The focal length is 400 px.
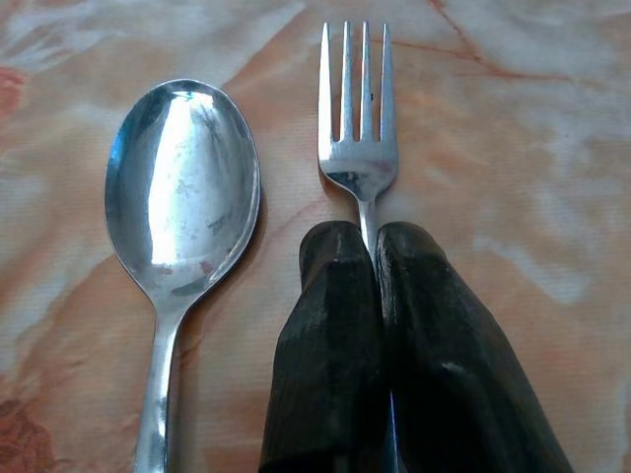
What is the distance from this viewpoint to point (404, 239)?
0.08 meters

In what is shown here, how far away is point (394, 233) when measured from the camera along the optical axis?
88 millimetres

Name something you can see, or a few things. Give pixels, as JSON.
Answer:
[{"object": "silver metal fork", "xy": [359, 166]}, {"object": "shiny steel spoon", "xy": [181, 187]}]
